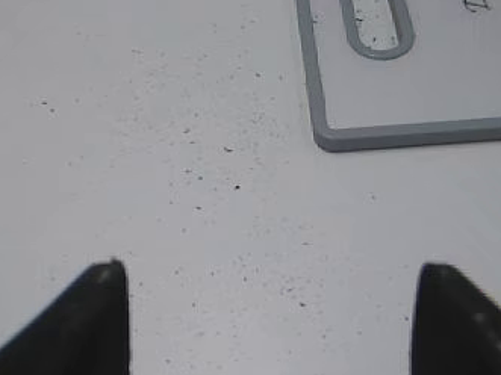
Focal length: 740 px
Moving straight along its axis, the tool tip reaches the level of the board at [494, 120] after 11.1 in.
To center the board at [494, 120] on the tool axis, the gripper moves 4.9 in right and 2.8 in down.
